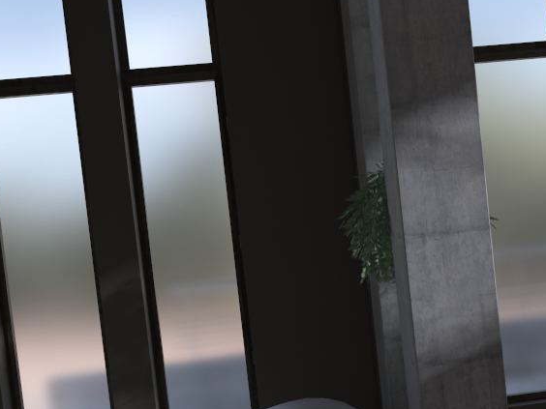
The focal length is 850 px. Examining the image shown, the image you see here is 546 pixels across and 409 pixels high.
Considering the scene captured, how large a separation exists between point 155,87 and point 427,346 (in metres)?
3.15

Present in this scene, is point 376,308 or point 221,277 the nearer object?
point 376,308

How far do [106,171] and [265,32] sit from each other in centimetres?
154

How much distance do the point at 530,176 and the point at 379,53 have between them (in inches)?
105

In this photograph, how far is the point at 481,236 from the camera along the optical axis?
468 cm

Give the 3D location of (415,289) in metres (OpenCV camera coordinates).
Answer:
(0.79, 0.47, 4.66)

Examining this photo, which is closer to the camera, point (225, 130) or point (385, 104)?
point (385, 104)

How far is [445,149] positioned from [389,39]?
68cm

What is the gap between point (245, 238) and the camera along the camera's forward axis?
20.8 feet

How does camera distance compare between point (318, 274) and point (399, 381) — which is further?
point (318, 274)

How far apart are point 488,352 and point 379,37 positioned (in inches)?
74.1

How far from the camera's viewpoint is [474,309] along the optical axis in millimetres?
4668

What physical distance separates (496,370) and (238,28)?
10.5 feet

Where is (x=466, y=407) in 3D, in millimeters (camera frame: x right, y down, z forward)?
(1086, 1144, 4646)

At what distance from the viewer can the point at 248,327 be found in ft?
21.6

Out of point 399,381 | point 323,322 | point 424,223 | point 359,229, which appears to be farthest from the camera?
point 323,322

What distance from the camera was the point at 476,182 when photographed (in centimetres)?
470

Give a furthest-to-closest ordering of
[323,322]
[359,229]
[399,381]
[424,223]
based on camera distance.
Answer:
[323,322] > [399,381] > [359,229] > [424,223]

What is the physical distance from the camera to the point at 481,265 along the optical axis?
15.4 feet

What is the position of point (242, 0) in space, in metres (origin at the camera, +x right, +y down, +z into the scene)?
(-0.21, -1.49, 6.40)

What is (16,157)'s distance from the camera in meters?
6.61

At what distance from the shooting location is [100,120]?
633cm

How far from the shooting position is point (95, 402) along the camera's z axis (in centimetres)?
656
